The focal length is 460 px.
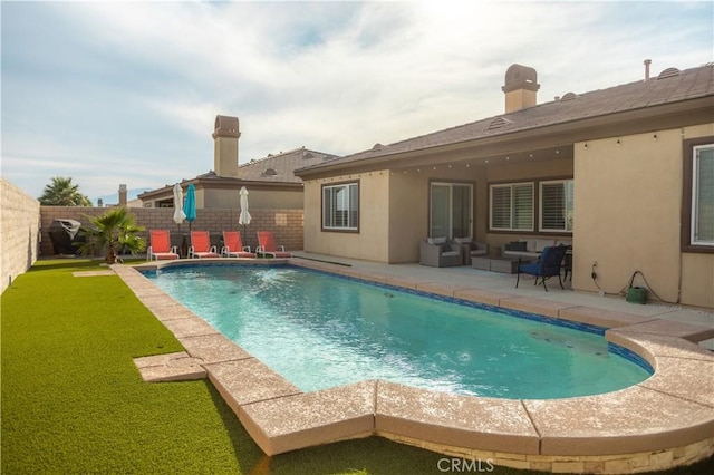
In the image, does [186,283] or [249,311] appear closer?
[249,311]

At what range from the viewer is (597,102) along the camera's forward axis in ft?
32.2

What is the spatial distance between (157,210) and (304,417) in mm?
15650

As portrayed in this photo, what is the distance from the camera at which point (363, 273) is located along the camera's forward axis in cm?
1141

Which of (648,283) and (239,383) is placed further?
(648,283)

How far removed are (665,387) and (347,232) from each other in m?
11.9

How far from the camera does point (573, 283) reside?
347 inches

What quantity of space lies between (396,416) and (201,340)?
2927 millimetres

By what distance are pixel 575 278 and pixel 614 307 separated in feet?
5.31

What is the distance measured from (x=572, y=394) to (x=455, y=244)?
8.79 meters

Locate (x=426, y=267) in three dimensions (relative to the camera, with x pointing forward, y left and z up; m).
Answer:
(12.84, -1.93, -0.82)

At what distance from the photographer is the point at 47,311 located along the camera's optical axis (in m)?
6.66

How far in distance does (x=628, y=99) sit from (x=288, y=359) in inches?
301

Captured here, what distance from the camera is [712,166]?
6.83 meters

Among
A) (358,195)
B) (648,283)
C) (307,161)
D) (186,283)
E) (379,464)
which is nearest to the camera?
(379,464)

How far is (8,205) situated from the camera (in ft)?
27.3

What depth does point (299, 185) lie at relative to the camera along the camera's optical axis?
68.0ft

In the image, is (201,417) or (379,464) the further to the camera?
(201,417)

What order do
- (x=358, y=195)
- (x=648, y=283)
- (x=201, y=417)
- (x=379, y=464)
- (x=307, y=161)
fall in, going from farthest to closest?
(x=307, y=161) > (x=358, y=195) > (x=648, y=283) > (x=201, y=417) > (x=379, y=464)

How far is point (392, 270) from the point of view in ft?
39.2

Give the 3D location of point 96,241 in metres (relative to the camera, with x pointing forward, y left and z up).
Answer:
(15.00, 8.42, -0.13)

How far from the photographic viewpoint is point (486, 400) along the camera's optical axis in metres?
3.46

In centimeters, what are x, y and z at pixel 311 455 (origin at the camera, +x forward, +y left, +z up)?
(287, 28, -135)
